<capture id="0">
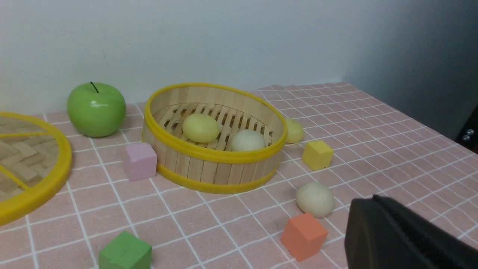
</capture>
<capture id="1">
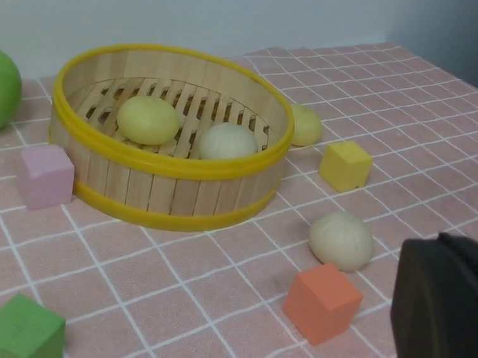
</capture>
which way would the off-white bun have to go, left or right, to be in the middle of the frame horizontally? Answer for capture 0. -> Left.
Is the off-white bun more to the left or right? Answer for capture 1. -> Right.
